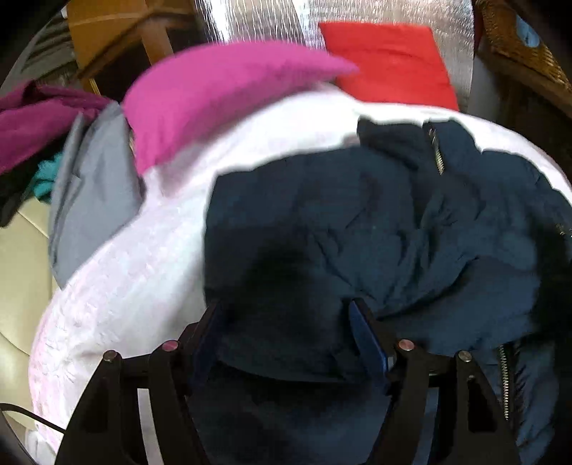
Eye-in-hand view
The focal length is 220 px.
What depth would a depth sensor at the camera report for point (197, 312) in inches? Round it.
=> about 7 inches
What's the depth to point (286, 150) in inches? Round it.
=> about 13 inches
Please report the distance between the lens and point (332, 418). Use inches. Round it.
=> about 4 inches
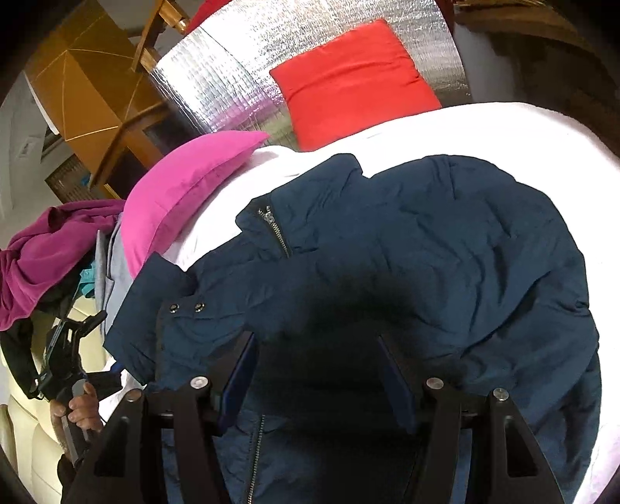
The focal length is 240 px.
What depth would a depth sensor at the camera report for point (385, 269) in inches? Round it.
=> about 7 inches
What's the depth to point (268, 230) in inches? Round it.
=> about 11 inches
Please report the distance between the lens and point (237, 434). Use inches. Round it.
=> about 6 inches
